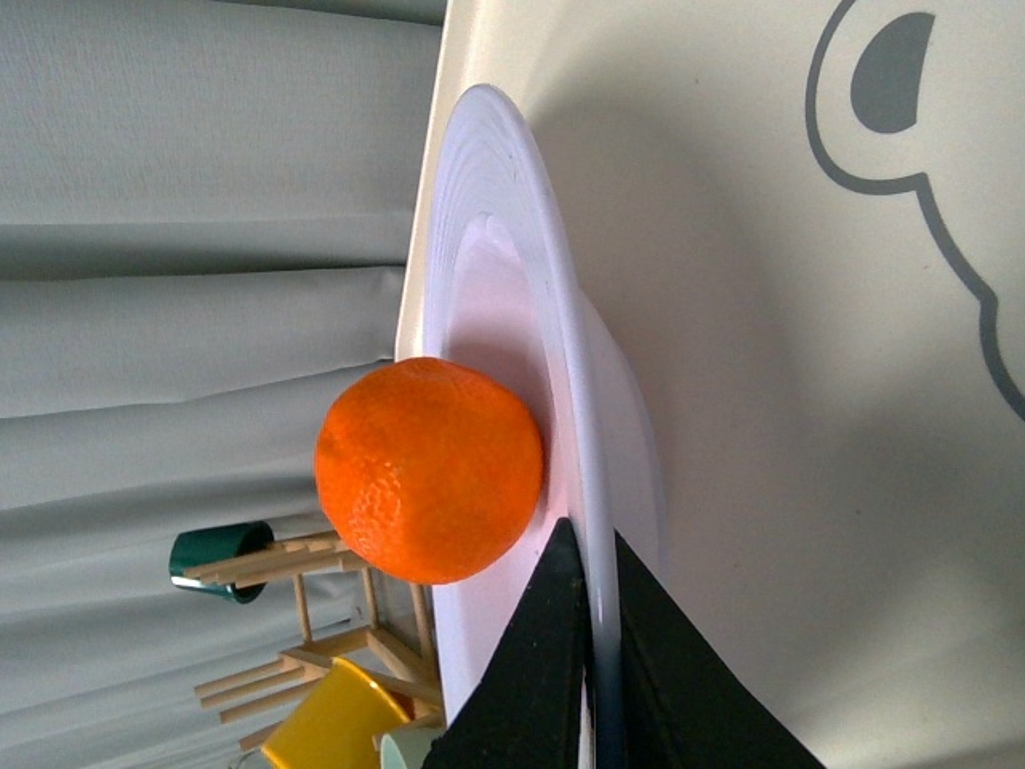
Kindly provide the distance between the plate at (x=506, y=311) and the grey cloth at (x=212, y=159).
A) 235 mm
B) 161 mm
B
Give your best guess for how wide the orange is.
A) 57 mm
B) 27 mm
A
From the camera, how far is the orange?
A) 286 mm
B) 148 mm
C) 76 mm
B
